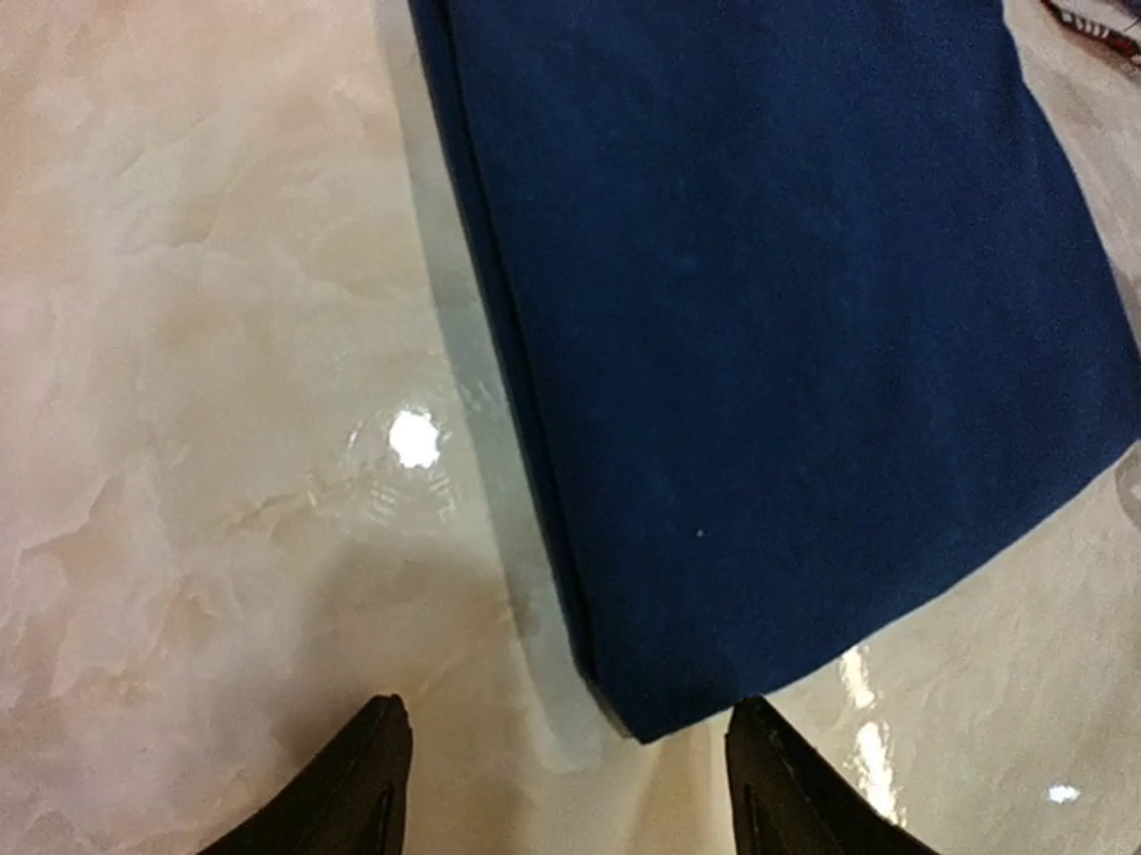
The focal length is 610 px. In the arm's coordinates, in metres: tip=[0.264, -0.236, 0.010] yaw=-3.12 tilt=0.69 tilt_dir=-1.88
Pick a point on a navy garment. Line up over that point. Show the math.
Navy garment: pixel (817, 348)
Where the gripper would land: (552, 715)
Gap right in the picture: about 0.060 m
Gap up in the picture: about 0.075 m
Picture right, in the arm's axes = (cos(yaw), sin(yaw)) = (cos(-3.12), sin(-3.12)) = (-1.000, -0.022)
Picture up, in the arm's axes = (-sin(yaw), cos(yaw)) = (0.022, -1.000)
Move = gap right * picture right + gap up * picture up = 0.060 * (-1.000, -0.022) + 0.075 * (0.022, -1.000) = (-0.058, -0.076) m
Goal = tip + move = (0.264, -0.236) + (-0.058, -0.076) = (0.206, -0.312) m
Distance to move = sqrt((-0.058)^2 + (-0.076)^2) = 0.096 m
Lined up already (within 0.02 m)? 0.096 >= 0.02, so no
